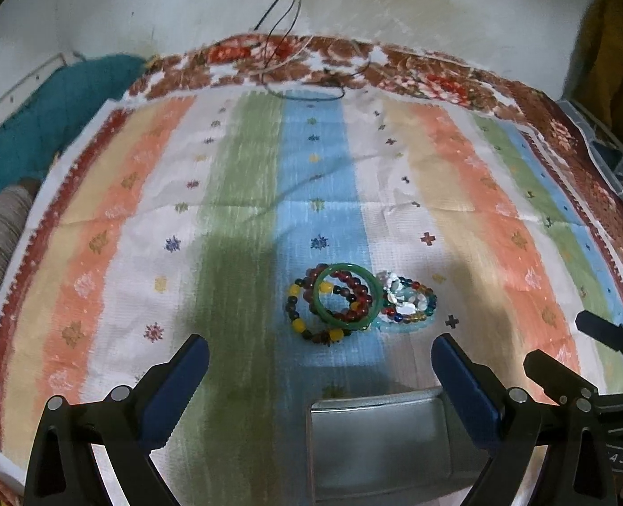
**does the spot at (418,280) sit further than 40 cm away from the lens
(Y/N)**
N

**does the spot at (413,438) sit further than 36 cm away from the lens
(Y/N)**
N

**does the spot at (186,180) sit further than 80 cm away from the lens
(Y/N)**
N

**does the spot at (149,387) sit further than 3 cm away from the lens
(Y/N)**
Y

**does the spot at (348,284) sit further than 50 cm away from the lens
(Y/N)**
N

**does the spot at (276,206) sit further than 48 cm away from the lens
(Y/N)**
N

